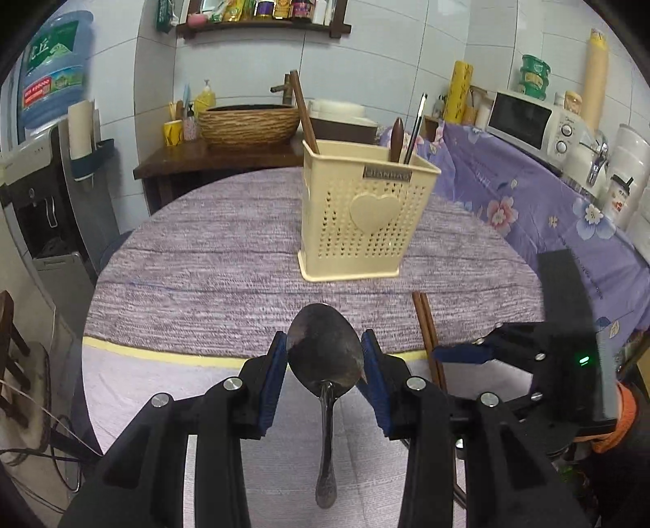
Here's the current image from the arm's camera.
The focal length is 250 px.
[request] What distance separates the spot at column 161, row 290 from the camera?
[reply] Roughly 25.4 cm
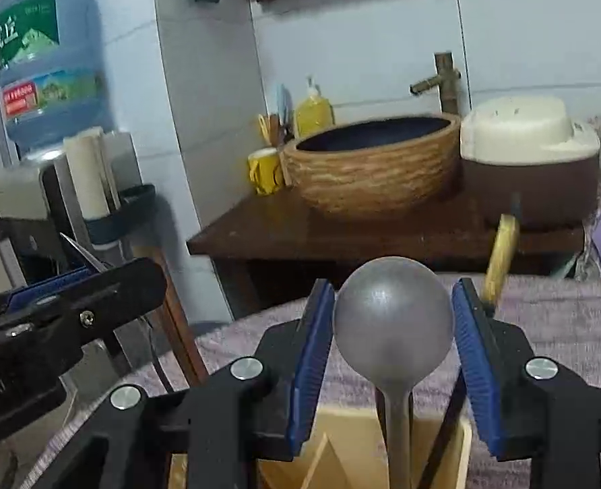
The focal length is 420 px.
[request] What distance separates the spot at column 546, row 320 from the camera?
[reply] Roughly 38.8 cm
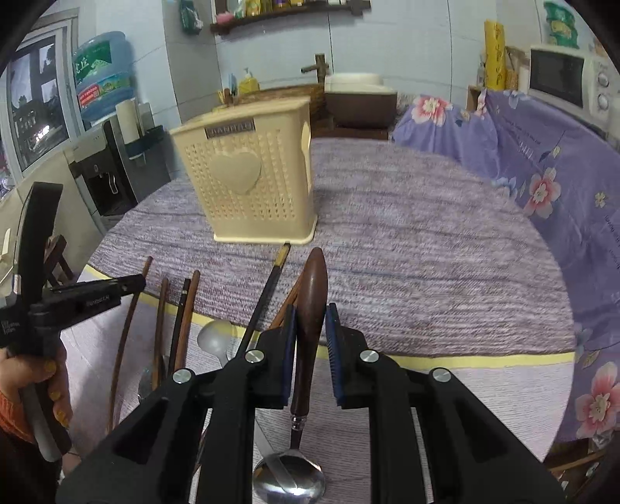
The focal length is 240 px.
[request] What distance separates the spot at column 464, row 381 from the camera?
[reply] Roughly 13.4 cm
